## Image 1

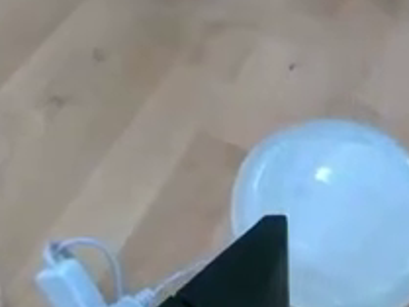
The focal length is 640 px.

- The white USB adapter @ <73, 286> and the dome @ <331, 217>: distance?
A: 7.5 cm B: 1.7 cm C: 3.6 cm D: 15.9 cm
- D
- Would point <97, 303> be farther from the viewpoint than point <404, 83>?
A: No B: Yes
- A
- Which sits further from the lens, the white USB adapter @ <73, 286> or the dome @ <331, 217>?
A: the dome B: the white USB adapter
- B
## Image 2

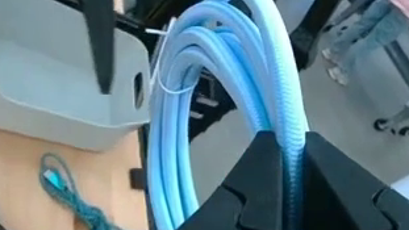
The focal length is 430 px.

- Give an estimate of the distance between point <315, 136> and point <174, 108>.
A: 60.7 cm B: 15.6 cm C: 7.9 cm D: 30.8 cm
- C
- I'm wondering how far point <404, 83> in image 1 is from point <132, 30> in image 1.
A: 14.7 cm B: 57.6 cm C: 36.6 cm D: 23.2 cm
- D
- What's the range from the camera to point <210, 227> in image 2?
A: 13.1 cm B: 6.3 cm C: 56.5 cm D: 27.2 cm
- B
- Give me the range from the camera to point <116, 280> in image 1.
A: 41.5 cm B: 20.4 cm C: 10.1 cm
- A
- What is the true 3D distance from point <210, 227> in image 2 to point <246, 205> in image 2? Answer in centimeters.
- 0.8 cm
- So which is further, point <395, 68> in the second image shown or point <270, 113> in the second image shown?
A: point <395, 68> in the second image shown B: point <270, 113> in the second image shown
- A
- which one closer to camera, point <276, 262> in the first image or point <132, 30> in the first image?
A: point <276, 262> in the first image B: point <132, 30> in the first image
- A
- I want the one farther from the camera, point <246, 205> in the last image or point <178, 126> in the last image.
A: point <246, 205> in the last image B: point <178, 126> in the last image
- B
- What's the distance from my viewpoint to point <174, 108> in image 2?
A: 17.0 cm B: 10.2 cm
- A
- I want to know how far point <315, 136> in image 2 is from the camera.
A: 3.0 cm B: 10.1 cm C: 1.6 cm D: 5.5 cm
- B
